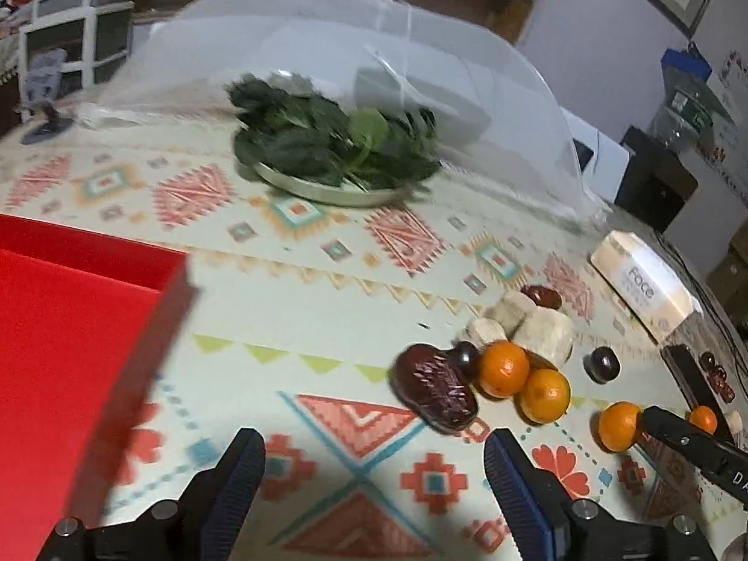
Which is nearer the left edge of the frame, the wrinkled dark brown date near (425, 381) or the dark round fruit near (603, 367)?
Answer:
the wrinkled dark brown date
Which side of the dark round fruit near (603, 367), left or right from the camera's view, is farther from the wrinkled dark brown date for a hand to reach in?
Answer:
right
